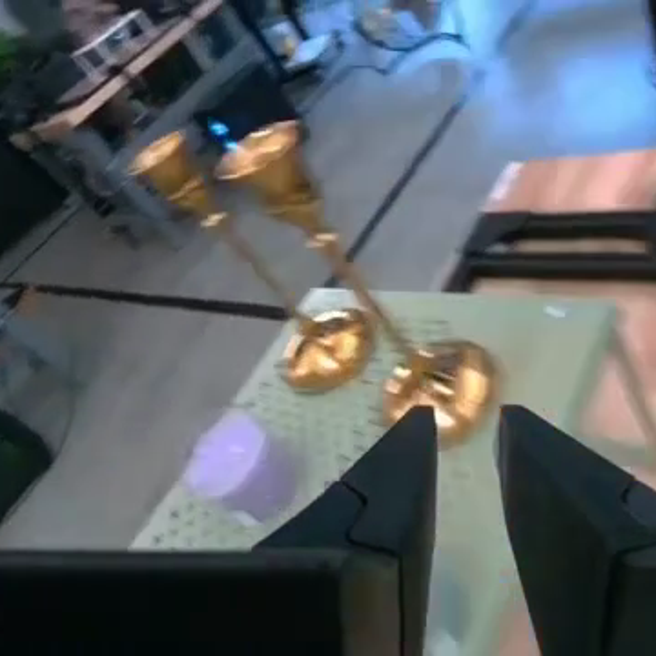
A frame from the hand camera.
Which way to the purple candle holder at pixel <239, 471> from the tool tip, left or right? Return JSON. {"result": "left"}
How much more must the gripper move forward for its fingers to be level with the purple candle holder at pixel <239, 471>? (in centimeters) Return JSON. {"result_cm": 16.4}
